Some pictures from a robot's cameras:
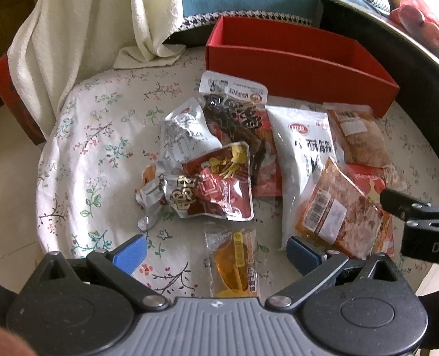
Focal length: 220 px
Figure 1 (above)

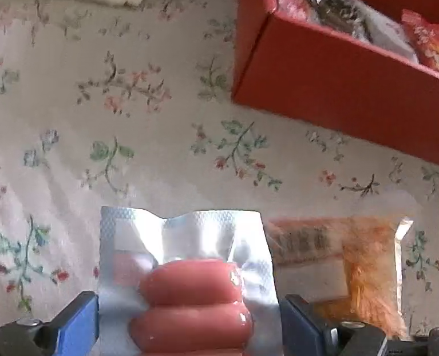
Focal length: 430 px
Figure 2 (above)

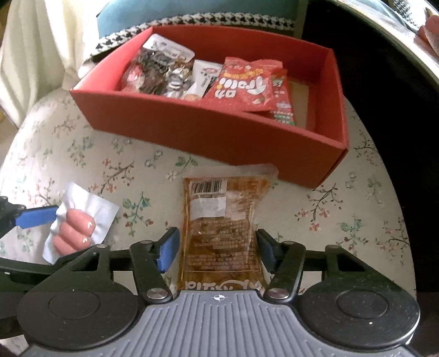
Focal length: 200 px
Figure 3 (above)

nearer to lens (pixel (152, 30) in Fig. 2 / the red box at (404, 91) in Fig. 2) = the red box at (404, 91) in Fig. 2
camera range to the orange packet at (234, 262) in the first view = 16.1 centimetres
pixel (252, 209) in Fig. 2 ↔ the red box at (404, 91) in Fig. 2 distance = 11.4 centimetres
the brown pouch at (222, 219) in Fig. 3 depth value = 13.8 centimetres
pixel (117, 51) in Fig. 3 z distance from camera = 21.3 centimetres
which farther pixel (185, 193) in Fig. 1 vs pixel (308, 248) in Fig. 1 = pixel (185, 193) in Fig. 1
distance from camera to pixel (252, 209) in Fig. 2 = 22.1 centimetres
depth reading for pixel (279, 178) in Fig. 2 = 23.6 centimetres
